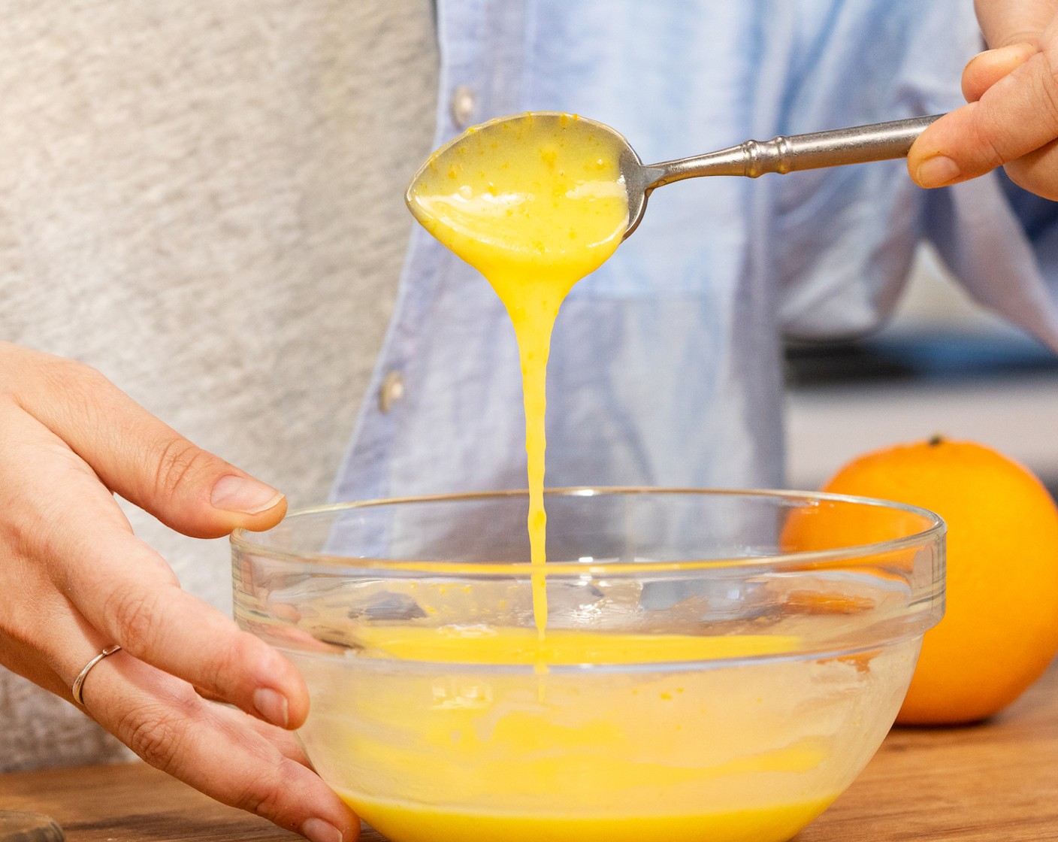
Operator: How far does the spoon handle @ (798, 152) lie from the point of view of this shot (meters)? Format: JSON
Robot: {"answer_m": 0.445}
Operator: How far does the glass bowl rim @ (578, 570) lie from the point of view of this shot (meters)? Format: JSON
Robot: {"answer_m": 0.383}
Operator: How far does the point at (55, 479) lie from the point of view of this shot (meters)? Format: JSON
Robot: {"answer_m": 0.437}
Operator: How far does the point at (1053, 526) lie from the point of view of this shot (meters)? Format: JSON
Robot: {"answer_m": 0.537}
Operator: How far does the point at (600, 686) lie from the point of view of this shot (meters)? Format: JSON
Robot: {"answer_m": 0.393}
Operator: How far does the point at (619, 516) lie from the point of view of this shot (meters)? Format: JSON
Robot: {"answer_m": 0.519}
